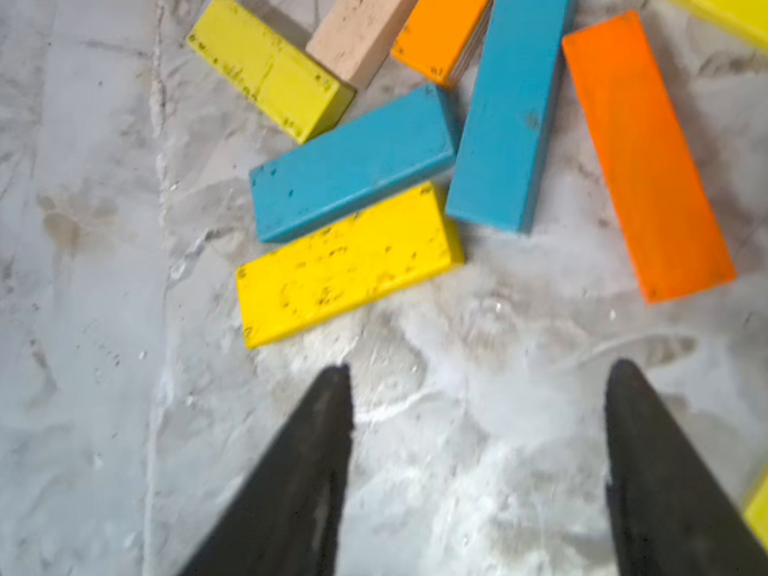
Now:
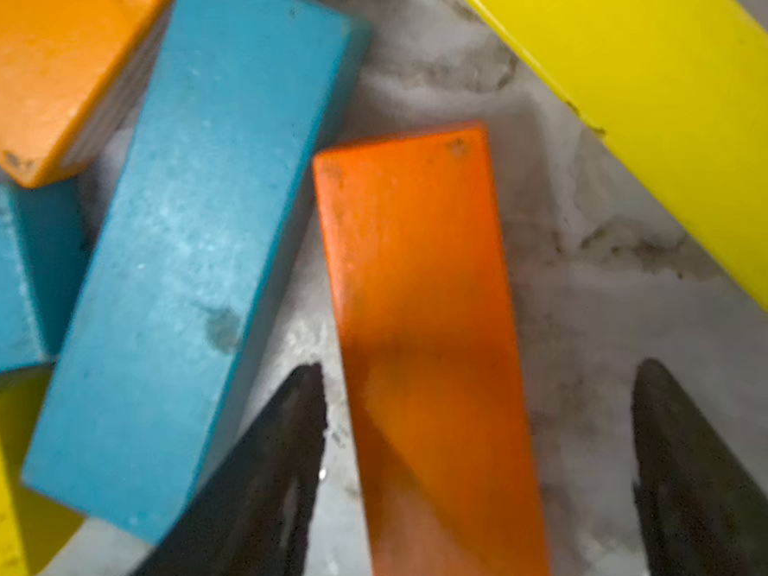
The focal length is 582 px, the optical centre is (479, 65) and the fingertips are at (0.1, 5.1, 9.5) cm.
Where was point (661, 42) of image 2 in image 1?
out of view
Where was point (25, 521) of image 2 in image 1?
[448, 230]
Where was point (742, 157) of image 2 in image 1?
out of view
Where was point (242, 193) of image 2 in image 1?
[531, 63]
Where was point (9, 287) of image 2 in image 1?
[437, 123]
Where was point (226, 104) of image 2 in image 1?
[521, 27]
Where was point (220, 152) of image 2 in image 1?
[520, 50]
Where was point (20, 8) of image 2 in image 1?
[433, 11]
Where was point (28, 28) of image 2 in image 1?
[437, 18]
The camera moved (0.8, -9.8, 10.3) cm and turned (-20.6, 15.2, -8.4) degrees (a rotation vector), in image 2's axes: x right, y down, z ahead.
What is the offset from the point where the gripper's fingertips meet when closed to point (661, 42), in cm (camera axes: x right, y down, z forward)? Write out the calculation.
In image 1: out of view, so can't triangulate
Depth by eye ≈ 9.1 cm
Right of the camera = (x - centre x) × depth / focal length = (661 - 479) × 9.1 / 582 = 2.8 cm
Down from the camera = (y - centre y) × depth / focal length = (42 - 65) × 9.1 / 582 = -0.4 cm
Offset = (right, down, depth) - fingertips = (2.8, -0.4, 9.1) - (0.1, 5.1, 9.5) = (2.7, -5.5, -0.4) cm
Between the fingers? no
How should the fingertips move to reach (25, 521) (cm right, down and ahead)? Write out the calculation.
In image 1: (448, 230)
Lens distortion: small
With the camera's turn undone = (448, 230) rotated by (20.6, -15.2, 8.4) degrees = (281, 1)
Disparity in y = 1 - 521 = -520 px
Pixels from centre = 1 - 65 = -64 px
Depth = (focal length × move down - pixels from centre × move ahead) / disparity = (582 × (-9.8) - (-64) × 10.3) / (-520) = (-5703.6 - (-659.2)) / (-520) = -5044.4 / (-520) = 9.7 cm
Right of the camera ≈ -7.6 cm
Down from the camera ≈ 7.1 cm
Offset = (right, down, depth) - fingertips = (-7.6, 7.1, 9.7) - (0.1, 5.1, 9.5) = (-7.7, 2.0, 0.2) cm
Between the fingers? no
